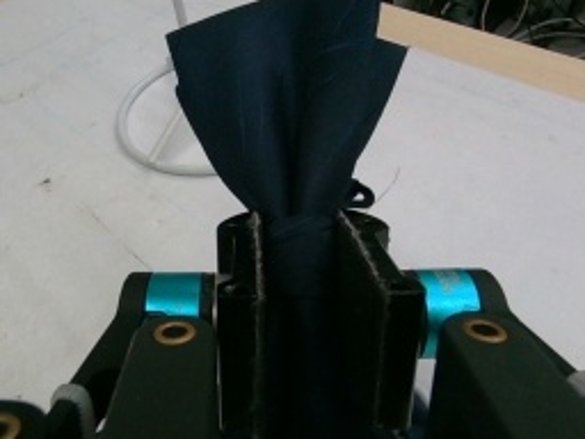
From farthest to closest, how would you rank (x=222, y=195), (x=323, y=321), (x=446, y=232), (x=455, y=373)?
(x=222, y=195) → (x=446, y=232) → (x=323, y=321) → (x=455, y=373)

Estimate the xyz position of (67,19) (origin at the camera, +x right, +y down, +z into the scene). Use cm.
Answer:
(-20.9, -18.6, 44.8)

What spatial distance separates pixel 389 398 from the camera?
78 mm

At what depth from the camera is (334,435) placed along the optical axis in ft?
0.276

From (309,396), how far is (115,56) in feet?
1.239

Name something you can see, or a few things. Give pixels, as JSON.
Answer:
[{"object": "dark navy bow tie", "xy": [289, 88]}]

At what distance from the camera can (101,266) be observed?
0.251 metres

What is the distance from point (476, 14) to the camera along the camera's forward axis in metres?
1.463

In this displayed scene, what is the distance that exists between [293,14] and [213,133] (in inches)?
1.05

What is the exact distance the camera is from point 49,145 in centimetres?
32.3

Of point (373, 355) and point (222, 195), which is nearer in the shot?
point (373, 355)

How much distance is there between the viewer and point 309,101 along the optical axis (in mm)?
96

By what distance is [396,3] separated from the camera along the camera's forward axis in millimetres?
1547

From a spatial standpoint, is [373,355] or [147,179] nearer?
[373,355]

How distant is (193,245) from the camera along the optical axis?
0.840ft

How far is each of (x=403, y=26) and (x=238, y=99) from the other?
1.208 ft

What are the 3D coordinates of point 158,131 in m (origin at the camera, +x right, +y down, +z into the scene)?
(-0.089, -0.058, 0.324)

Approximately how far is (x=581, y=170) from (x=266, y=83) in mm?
236
